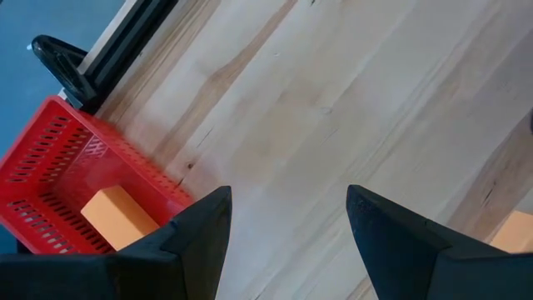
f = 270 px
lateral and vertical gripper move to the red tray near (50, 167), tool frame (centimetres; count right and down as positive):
(-22.1, 4.5)
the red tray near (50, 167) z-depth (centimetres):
25.7
